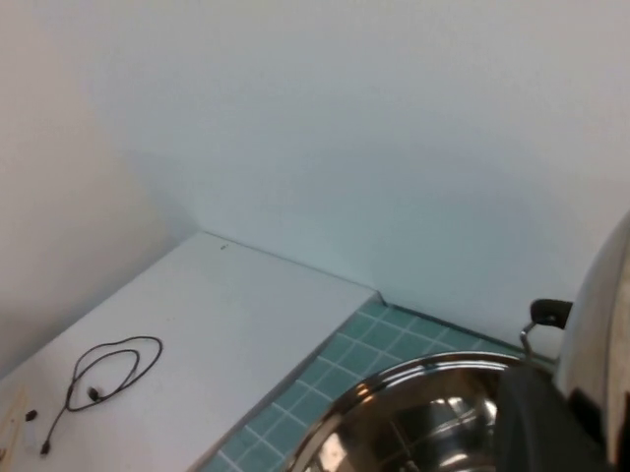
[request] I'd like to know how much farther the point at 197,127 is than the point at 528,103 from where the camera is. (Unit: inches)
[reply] Close to 19.6 inches.
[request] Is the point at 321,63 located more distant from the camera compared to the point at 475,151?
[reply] Yep
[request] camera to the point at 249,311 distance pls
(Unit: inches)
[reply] I'd estimate 37.4 inches.
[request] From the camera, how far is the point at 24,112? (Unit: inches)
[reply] It's roughly 46.9 inches from the lens.
